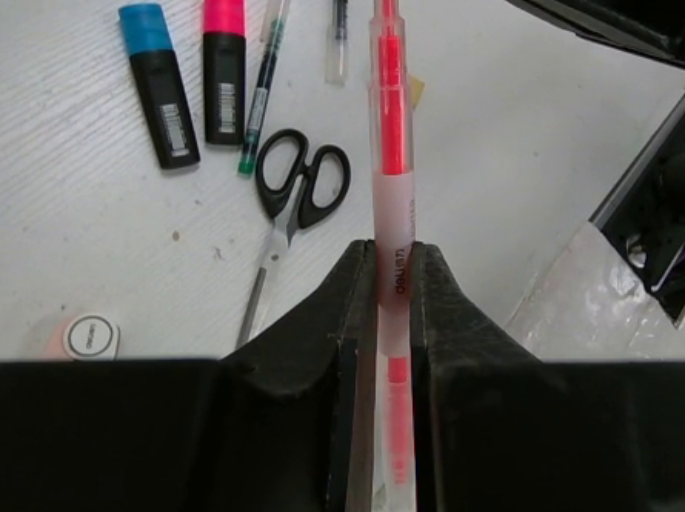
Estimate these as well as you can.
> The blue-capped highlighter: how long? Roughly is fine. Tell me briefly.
That's around 10 centimetres.
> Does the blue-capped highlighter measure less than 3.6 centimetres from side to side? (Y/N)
Y.
